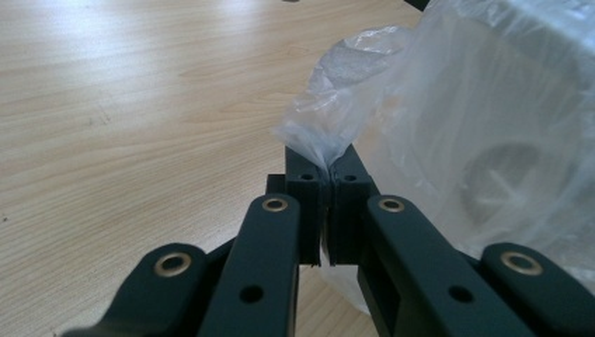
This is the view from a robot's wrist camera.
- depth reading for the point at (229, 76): 11.2 inches
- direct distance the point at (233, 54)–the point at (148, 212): 7.7 inches
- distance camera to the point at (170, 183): 7.8 inches
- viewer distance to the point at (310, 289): 6.9 inches
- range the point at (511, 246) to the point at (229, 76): 10.5 inches
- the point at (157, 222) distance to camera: 7.0 inches
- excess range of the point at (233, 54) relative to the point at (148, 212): 5.1 inches
